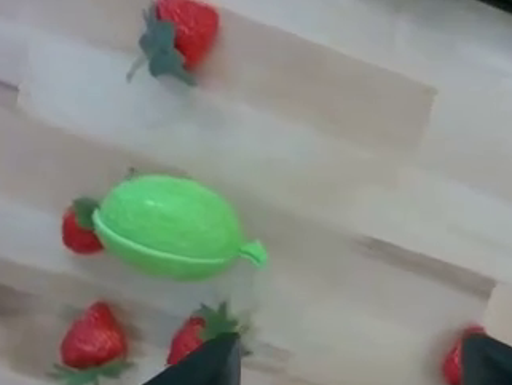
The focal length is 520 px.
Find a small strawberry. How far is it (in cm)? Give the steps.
Position in the image: (82, 242)
Edges: (76, 200), (84, 253)
Apparent size = √((84 − 76)² + (253 − 200)²) = 54 px
Physical size ≈ 2.7 cm
Depth = focal length × physical size ÷ apparent size = 520 × 2.7 ÷ 54 = 26.0 cm
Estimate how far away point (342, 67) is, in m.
0.28
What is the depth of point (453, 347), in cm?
29.8
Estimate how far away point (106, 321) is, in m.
0.27
